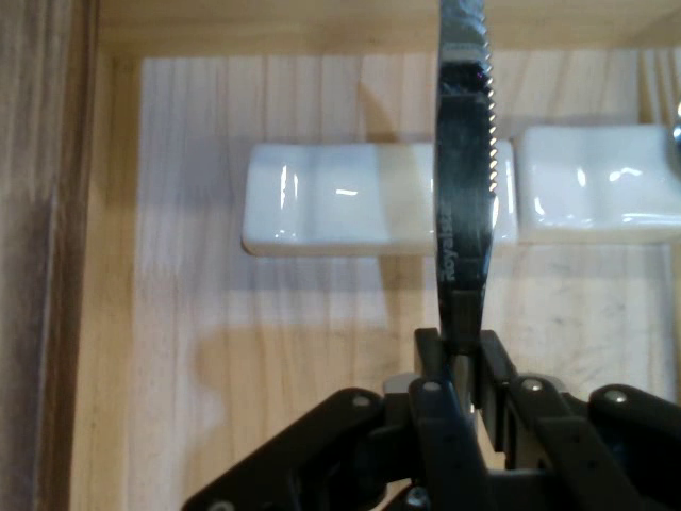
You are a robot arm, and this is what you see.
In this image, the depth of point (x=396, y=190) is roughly 249 mm.
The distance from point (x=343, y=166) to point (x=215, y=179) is 58 mm.
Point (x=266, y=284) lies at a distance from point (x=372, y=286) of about 44 mm.
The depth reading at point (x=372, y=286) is 262 mm.
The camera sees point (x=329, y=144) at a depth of 258 mm.
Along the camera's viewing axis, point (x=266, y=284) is 265 mm out.
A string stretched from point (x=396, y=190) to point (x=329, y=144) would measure 34 mm.
